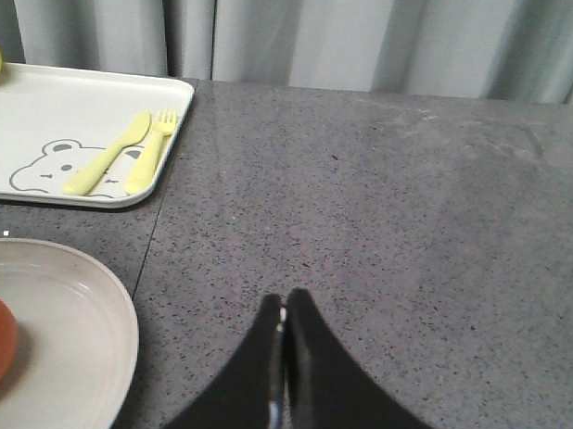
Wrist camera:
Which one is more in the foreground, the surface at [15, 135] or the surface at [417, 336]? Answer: The surface at [417, 336].
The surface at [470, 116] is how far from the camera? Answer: 623 mm.
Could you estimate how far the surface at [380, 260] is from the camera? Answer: 374 mm.
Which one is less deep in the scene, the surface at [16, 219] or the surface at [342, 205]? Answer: The surface at [16, 219].
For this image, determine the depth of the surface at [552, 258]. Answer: 399 mm.
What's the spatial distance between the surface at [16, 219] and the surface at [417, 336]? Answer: 323 mm.
